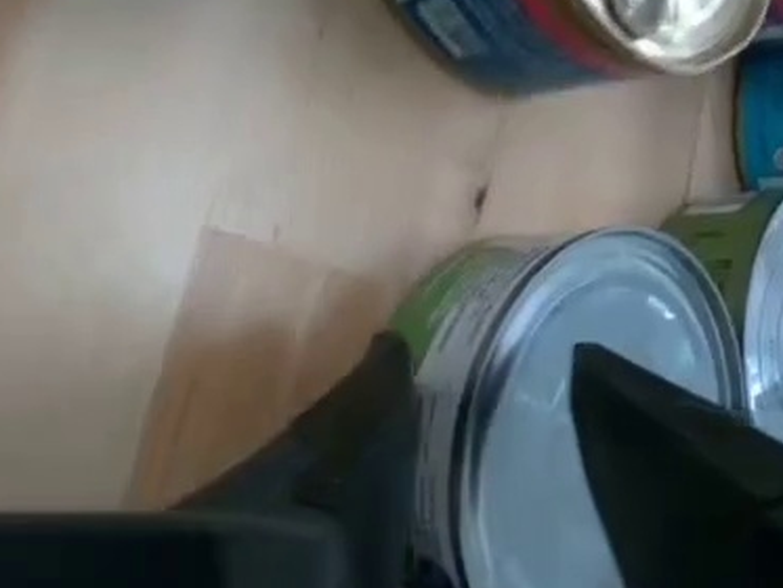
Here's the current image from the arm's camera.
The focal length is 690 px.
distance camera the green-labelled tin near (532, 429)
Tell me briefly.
The green-labelled tin near (532, 429) sits about 11 centimeters away.

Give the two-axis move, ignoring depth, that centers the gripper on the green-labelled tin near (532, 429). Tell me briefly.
1 centimeter to the right and 1 centimeter down.

